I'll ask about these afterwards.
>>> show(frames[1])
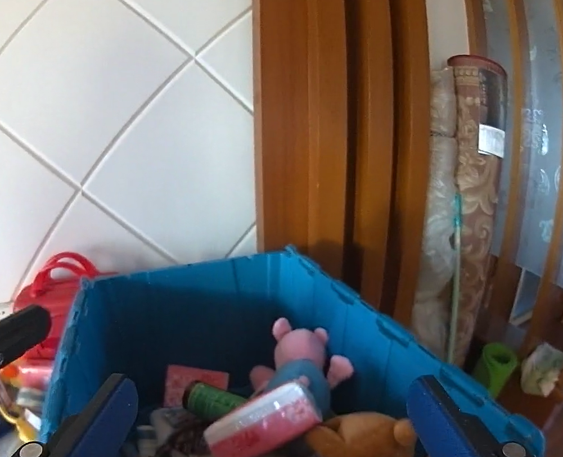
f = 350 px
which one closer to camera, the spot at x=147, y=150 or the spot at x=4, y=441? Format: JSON {"result": "spot at x=4, y=441"}
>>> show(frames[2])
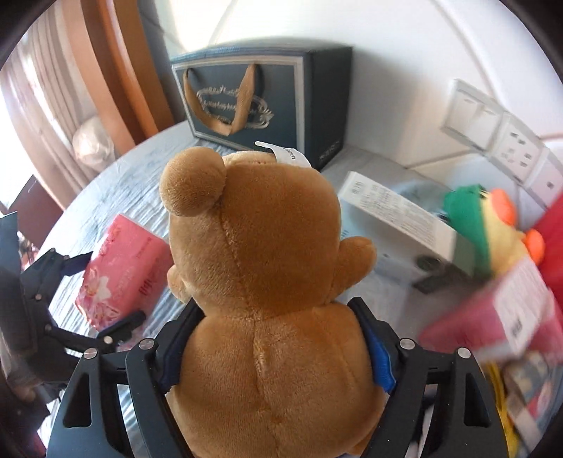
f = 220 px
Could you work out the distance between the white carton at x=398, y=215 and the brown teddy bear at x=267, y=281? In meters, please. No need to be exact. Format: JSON {"result_m": 0.13}
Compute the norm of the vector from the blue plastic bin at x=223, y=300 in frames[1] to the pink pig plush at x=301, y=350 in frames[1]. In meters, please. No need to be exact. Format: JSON {"result_m": 0.22}
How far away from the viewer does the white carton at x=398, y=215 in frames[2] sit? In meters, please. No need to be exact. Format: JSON {"result_m": 0.15}
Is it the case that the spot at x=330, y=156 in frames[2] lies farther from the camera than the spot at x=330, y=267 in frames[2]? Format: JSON {"result": true}
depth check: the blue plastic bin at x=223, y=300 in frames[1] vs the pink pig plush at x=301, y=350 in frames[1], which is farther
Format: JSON {"result": "blue plastic bin"}
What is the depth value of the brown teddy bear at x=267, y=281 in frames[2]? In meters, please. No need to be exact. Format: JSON {"result_m": 0.09}
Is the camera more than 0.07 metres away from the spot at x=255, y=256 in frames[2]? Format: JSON {"result": true}
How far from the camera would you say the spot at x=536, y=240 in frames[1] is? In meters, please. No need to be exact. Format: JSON {"result_m": 1.04}
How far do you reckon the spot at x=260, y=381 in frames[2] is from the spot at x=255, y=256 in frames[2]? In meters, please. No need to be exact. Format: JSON {"result_m": 0.05}
